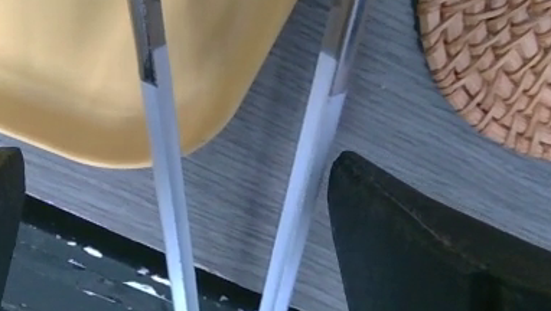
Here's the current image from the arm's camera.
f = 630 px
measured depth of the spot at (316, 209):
195 mm
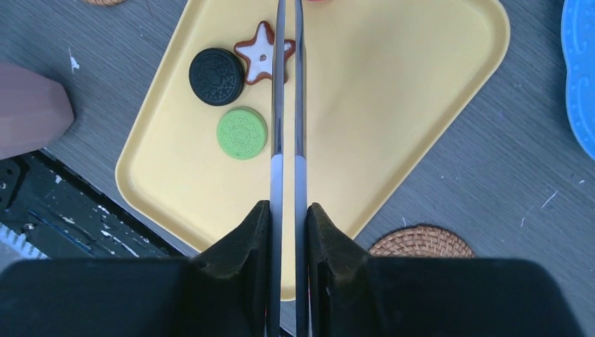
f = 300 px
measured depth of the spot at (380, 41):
229 mm
